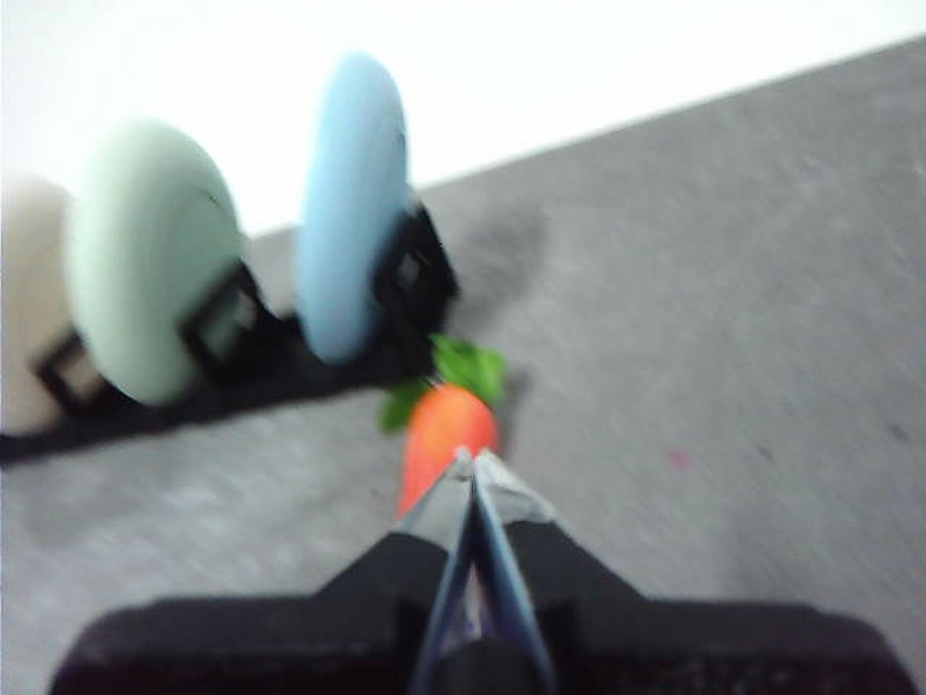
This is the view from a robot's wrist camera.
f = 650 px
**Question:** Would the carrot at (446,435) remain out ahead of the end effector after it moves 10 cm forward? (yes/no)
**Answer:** yes

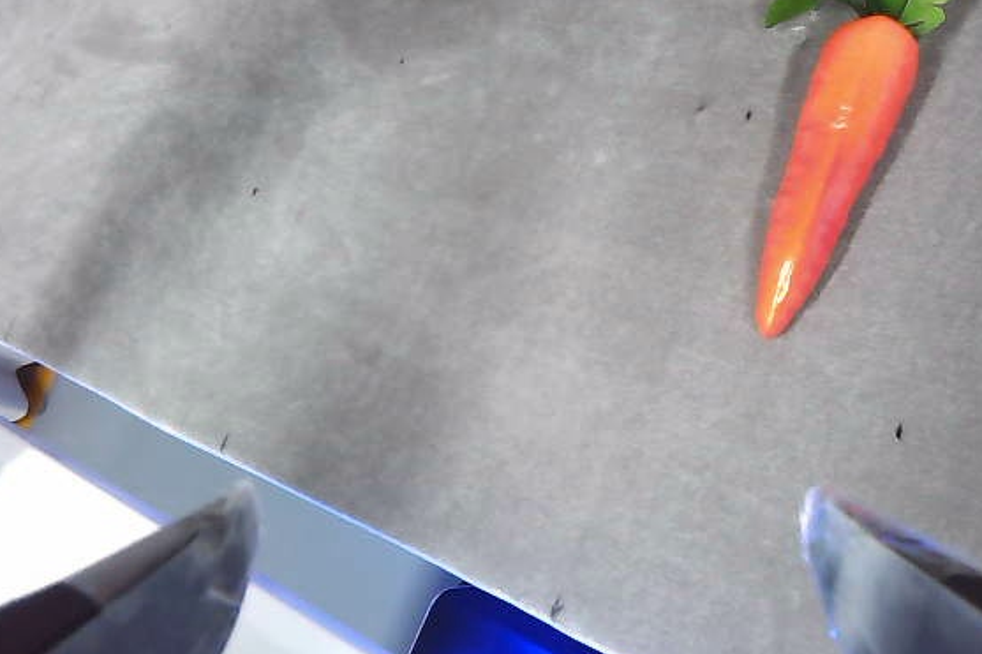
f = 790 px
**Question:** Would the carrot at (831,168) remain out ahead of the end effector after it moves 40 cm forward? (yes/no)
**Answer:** no

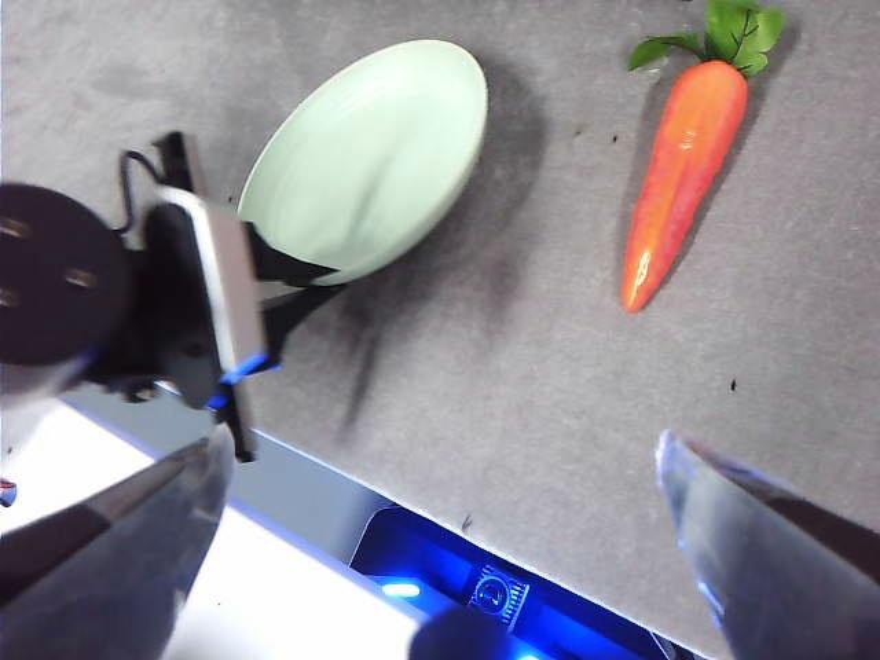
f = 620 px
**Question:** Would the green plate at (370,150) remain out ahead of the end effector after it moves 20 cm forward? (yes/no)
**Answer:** yes

